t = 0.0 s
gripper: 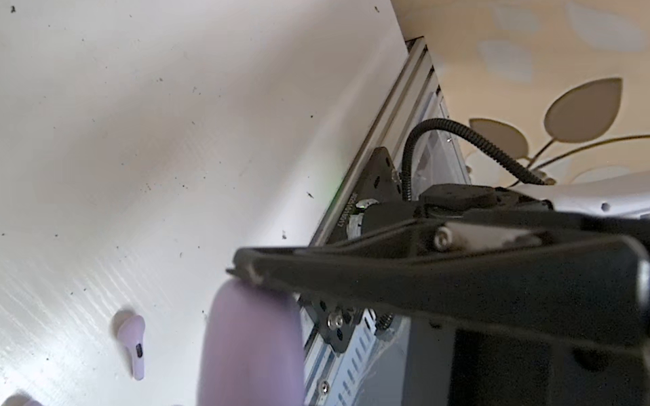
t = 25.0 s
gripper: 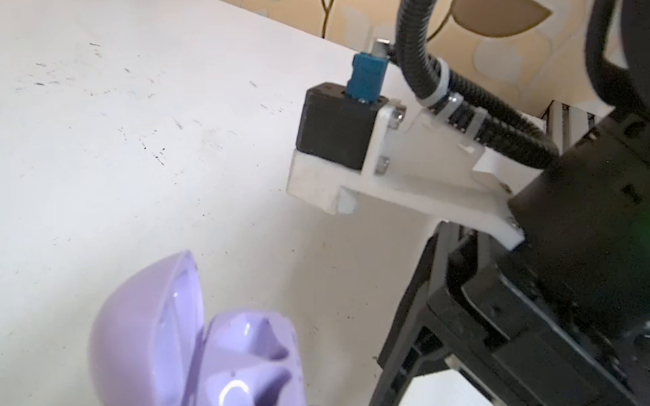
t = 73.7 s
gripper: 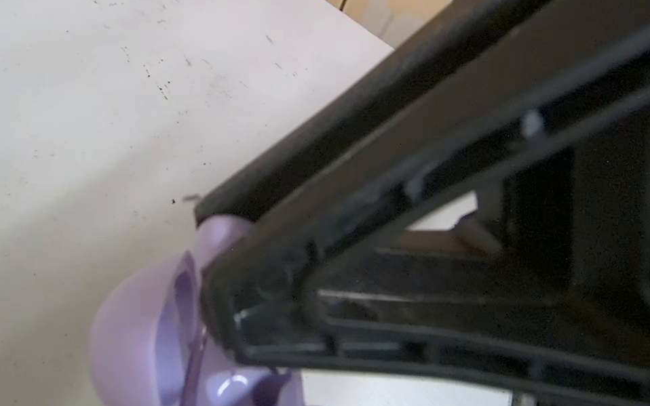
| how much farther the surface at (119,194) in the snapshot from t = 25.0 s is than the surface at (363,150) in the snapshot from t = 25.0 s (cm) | 16.9 |
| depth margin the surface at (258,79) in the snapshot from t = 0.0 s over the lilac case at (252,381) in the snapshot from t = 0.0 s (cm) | 25.9 |
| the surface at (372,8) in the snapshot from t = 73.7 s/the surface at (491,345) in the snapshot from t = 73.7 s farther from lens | surface at (372,8) in the snapshot from t = 73.7 s |
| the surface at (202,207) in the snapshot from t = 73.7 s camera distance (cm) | 7.8 |
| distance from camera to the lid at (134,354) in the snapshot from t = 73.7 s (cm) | 7.2 |
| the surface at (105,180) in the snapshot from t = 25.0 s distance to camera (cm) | 35.4 |
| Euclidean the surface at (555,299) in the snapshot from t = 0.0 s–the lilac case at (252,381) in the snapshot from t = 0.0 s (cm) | 6.2 |
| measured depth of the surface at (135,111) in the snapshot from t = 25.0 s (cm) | 42.5 |
